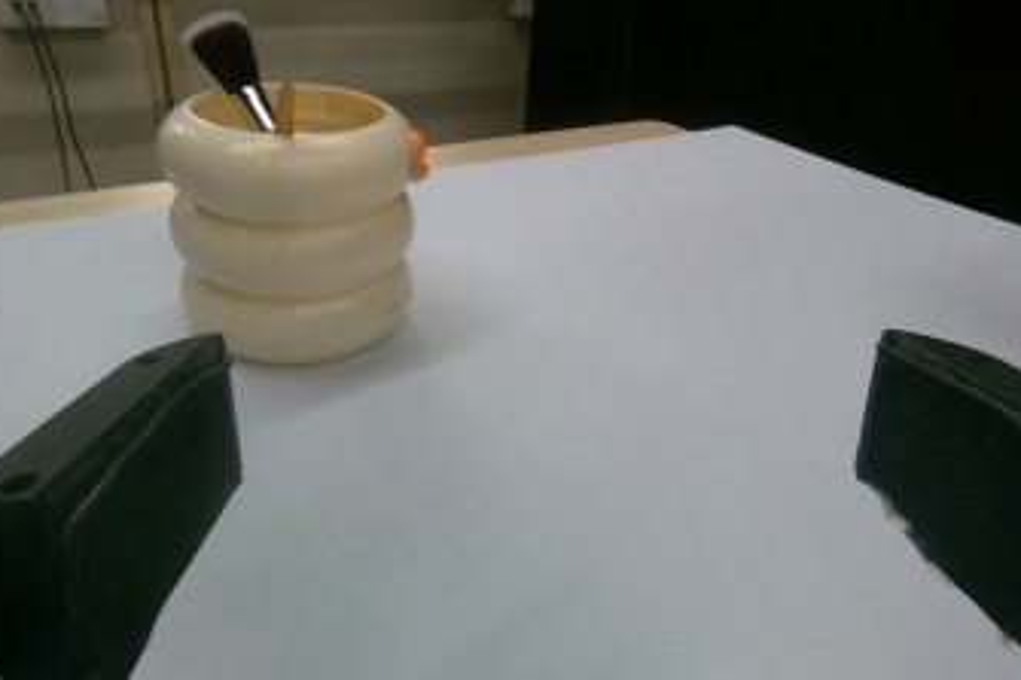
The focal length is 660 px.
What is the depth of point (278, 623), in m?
0.187
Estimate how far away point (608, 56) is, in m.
1.523
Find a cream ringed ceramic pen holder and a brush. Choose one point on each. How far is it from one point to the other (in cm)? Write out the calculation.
Cream ringed ceramic pen holder: pixel (291, 221), depth ≈ 24.6 cm
Brush: pixel (214, 35), depth ≈ 26.8 cm
Offset in the image plane ≈ 8.8 cm
Depth offset = 26.8 - 24.6 = 2.2 cm
Distance = √(offset in the image plane² + depth offset²) = √(8.8² + 2.2²) = 9.1 cm
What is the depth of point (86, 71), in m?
1.273
